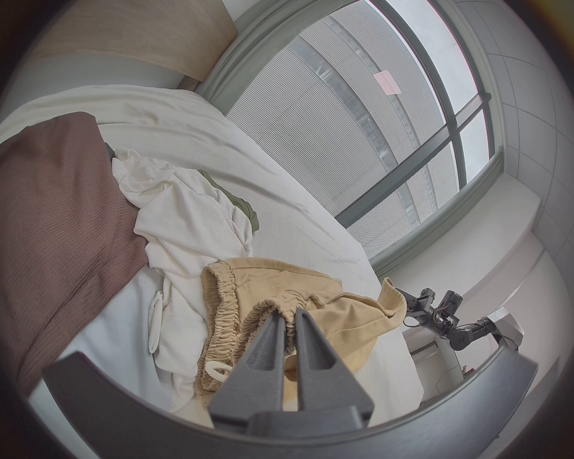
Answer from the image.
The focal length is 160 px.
[request] i need the depth for point <417, 221>
(in cm)
[reply] 146.6
[request] What's the camera's distance to point <396, 246> in cm?
[reply] 155.7
[request] Please report the distance between the lens and point <218, 301>. (in cm)
[reply] 13.4
[request] Say the depth of point <175, 229>. (in cm)
[reply] 14.6
[request] Could you estimate how far point <234, 229> is from the camera in cm?
[reply] 24.0
